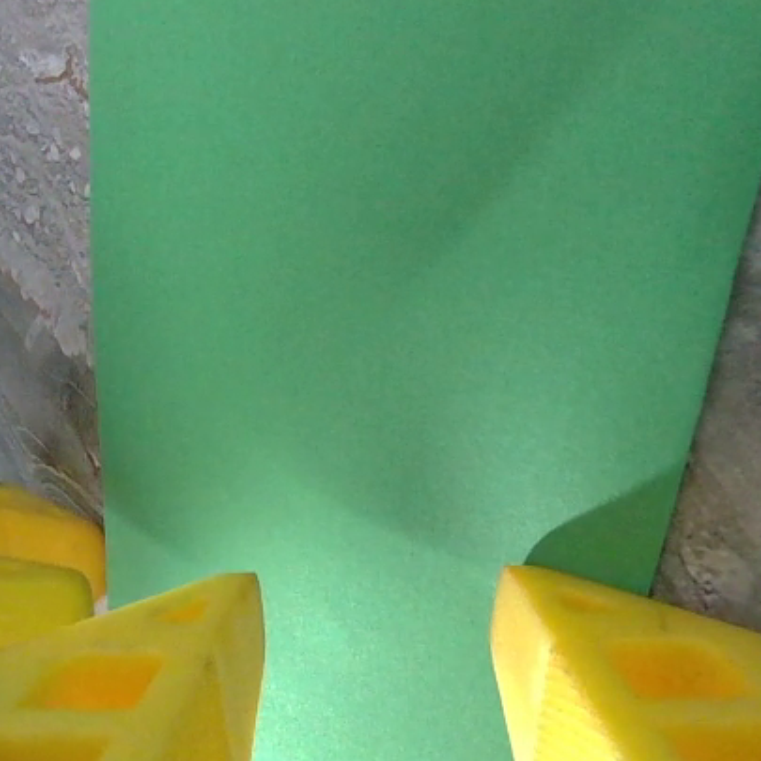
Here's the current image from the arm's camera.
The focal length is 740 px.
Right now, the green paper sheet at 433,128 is 6 cm from the gripper tips.
